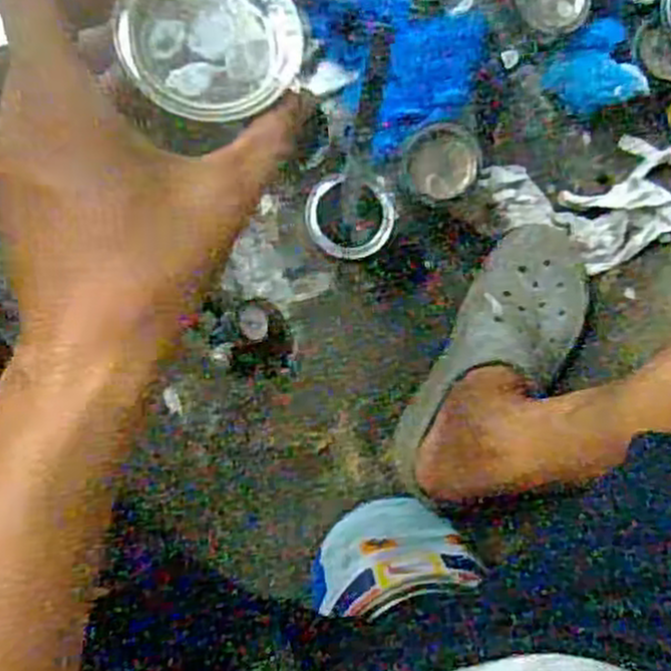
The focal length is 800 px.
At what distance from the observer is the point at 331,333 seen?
0.80m

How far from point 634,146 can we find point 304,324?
385 mm

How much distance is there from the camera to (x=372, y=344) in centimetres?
80.0

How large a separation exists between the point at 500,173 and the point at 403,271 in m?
0.14

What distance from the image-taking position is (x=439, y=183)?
69.9cm

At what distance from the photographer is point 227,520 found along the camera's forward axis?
77.5cm

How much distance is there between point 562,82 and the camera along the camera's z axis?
0.75 meters

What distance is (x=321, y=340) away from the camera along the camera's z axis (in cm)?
80.1

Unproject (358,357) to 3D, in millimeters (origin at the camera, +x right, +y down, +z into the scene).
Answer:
(27, 19, 801)

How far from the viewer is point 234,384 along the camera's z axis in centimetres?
78.6

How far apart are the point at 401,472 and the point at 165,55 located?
21.50 inches

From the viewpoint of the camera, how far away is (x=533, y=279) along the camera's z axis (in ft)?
2.49

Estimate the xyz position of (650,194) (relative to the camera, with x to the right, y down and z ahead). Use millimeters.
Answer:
(311, -140, 745)

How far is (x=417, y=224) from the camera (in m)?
0.78

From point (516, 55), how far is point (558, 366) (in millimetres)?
314

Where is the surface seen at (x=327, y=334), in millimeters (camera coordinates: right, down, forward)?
(-4, -4, 799)
